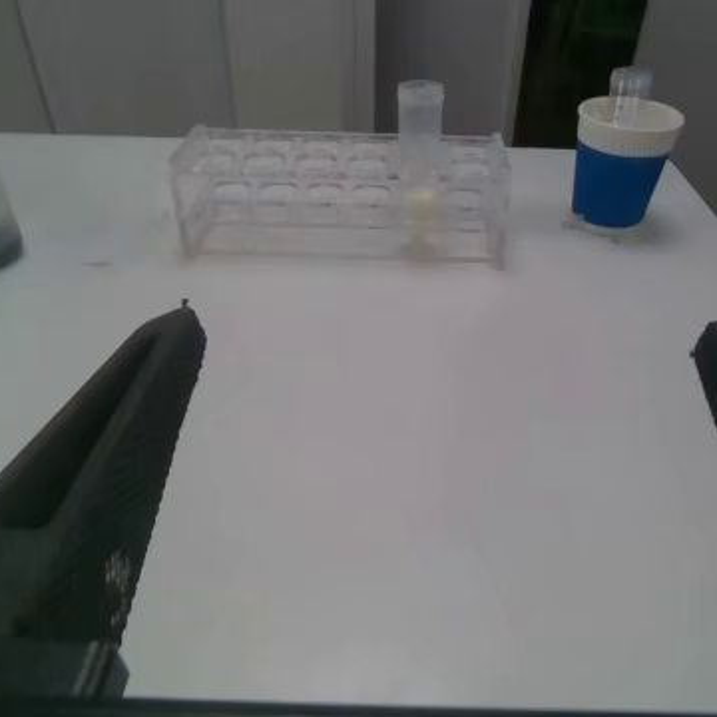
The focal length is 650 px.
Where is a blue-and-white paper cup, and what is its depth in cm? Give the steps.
Location: (624, 150)
Endpoints: (576, 162), (662, 167)
Size in the image = sqrt((662 - 576)^2 + (167 - 162)^2) = 86 px
Physical size ≈ 6.4 cm
Distance = focal length * physical size / size in the image = 650 * 6.4 / 86 = 48.4 cm
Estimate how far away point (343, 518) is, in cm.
30.7
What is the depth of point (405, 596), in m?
0.277
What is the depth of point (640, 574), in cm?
28.6
